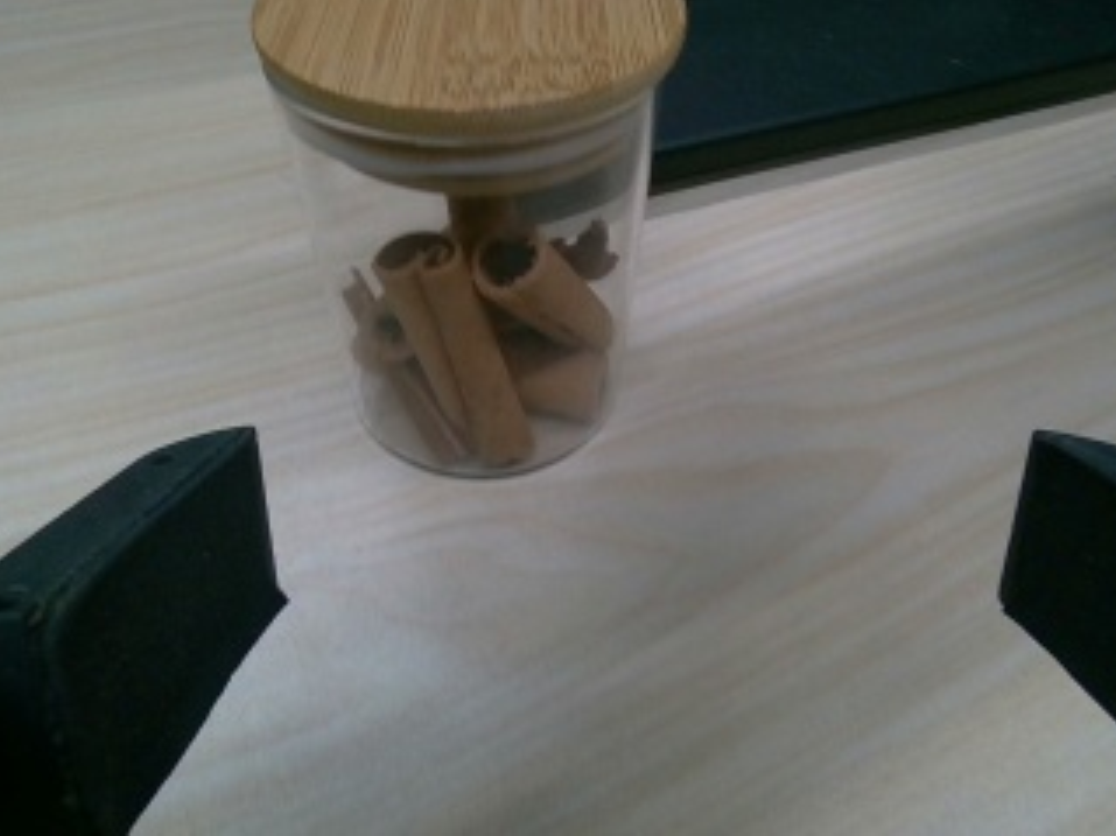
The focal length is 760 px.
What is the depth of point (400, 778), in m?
0.130
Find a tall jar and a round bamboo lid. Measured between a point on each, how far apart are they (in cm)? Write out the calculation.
Tall jar: pixel (467, 106), depth ≈ 9.9 cm
Round bamboo lid: pixel (411, 64), depth ≈ 10.4 cm
Offset in the image plane ≈ 1.2 cm
Depth offset = 10.4 − 9.9 = 0.5 cm
Distance = √(offset in the image plane² + depth offset²) = √(1.2² + 0.5²) = 1.3 cm
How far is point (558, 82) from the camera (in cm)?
10.3
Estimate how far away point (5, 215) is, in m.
0.219
